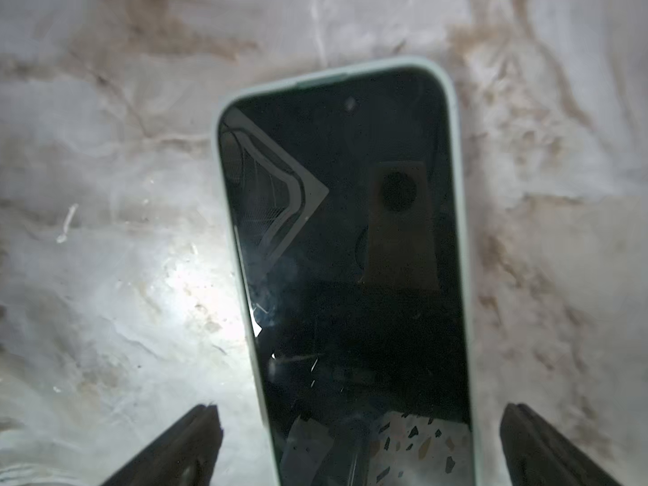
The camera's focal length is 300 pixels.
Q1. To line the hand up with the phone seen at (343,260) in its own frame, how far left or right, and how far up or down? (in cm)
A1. Move 0.7 cm left and 4.1 cm up.

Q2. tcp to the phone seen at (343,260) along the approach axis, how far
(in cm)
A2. Estimated 2.3 cm.

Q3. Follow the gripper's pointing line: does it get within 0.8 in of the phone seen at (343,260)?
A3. no

